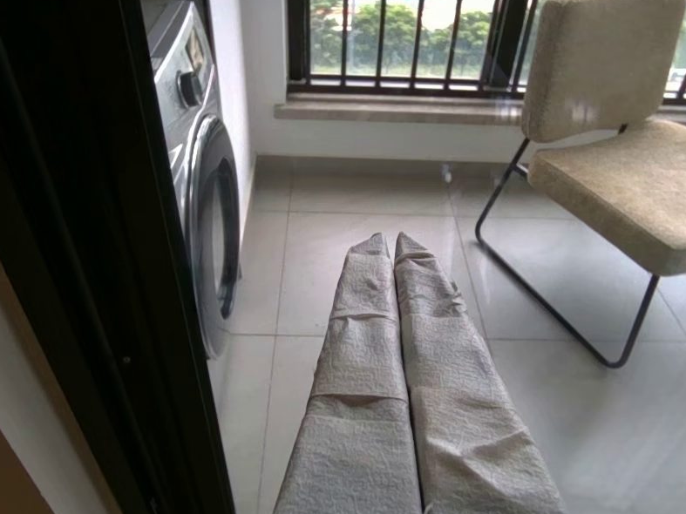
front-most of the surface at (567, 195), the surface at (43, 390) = surface at (43, 390)
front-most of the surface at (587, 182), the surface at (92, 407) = surface at (92, 407)
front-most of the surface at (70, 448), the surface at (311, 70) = surface at (70, 448)
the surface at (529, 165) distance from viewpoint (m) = 1.6
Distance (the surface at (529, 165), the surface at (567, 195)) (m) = 0.2
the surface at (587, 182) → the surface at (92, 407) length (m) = 1.3
